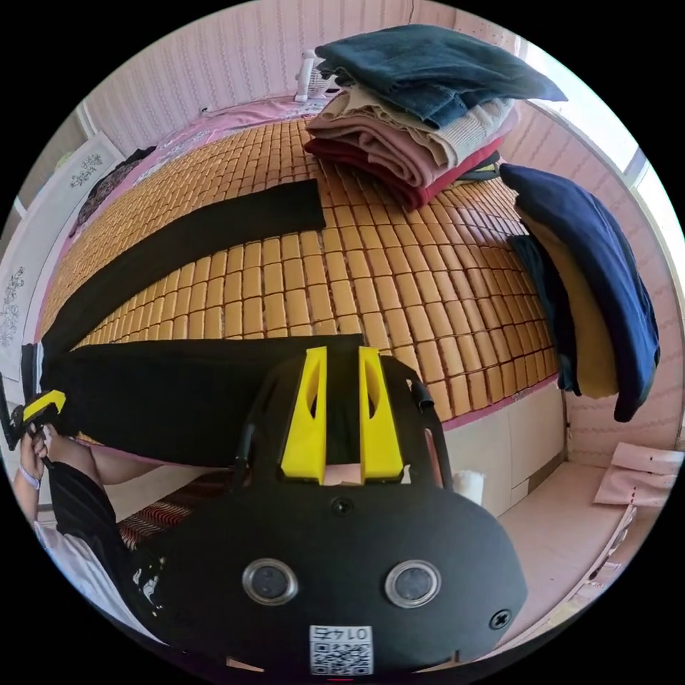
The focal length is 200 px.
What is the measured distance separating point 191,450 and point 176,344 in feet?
0.335

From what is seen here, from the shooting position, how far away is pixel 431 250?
190mm

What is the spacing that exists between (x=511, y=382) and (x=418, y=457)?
0.177m

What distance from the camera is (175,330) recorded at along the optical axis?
0.531 ft

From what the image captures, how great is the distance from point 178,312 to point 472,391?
30.3 centimetres

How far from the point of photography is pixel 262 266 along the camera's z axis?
18.1 centimetres

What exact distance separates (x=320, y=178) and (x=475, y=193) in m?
0.261

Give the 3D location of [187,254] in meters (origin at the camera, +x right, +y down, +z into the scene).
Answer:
(-0.191, -0.116, 0.182)

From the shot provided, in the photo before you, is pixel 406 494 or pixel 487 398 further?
pixel 487 398

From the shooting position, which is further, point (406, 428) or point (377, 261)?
point (377, 261)

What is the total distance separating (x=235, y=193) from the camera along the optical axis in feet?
0.702

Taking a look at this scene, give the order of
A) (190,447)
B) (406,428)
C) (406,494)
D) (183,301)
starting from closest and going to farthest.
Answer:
(406,494) → (406,428) → (190,447) → (183,301)

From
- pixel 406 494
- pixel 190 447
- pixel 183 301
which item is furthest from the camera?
pixel 183 301

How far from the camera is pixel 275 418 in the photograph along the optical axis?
7.4 cm

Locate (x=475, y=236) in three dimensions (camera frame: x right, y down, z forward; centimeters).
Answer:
(16.9, -14.5, 20.0)

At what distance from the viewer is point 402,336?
0.168m

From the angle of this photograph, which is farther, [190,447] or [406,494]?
[190,447]

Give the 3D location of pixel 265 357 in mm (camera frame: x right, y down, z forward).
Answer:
(-65, 6, 160)

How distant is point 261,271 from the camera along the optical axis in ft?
0.593

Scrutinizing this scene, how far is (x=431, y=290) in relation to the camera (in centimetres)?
17.9

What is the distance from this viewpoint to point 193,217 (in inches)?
7.82

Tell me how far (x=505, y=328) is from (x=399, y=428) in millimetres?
188

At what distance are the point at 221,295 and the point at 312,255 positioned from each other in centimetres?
9.9
